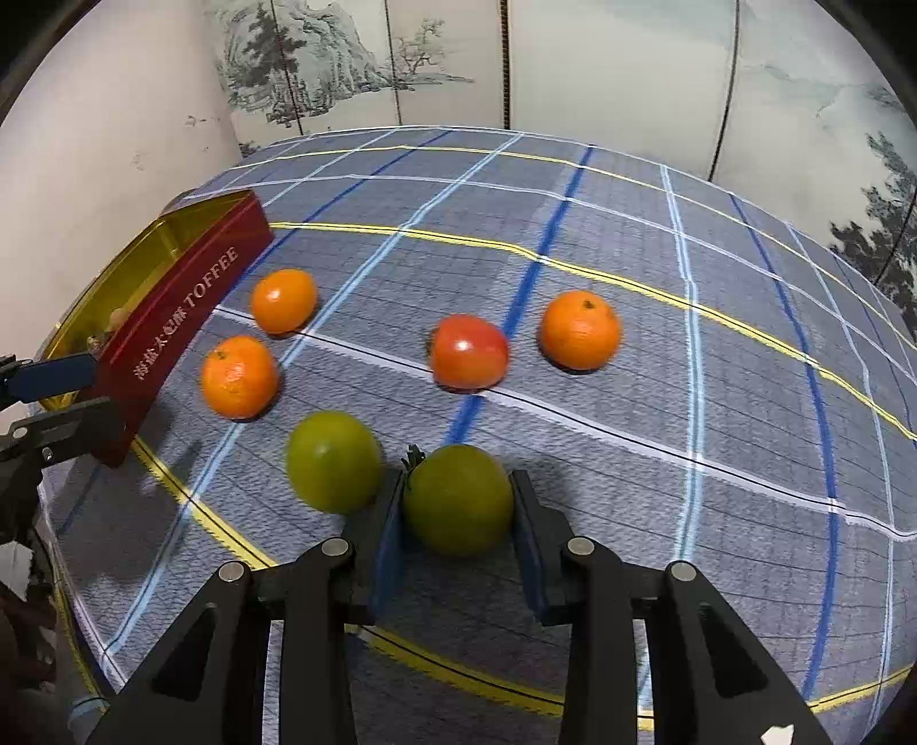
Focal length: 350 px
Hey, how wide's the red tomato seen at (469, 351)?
33 millimetres.
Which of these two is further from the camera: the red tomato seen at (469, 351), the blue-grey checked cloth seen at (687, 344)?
The blue-grey checked cloth.
